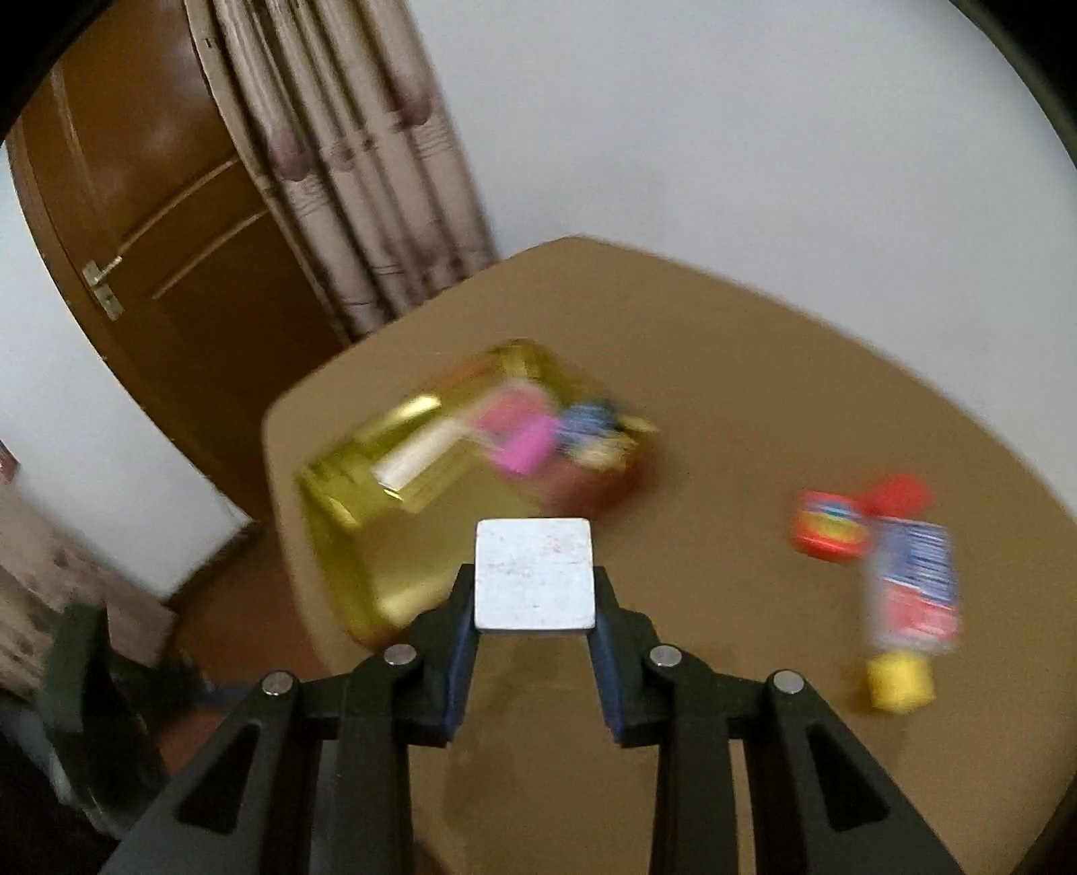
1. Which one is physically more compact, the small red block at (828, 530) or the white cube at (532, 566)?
the white cube
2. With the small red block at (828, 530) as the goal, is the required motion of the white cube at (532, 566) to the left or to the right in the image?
right
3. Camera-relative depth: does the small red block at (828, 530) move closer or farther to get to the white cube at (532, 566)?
closer
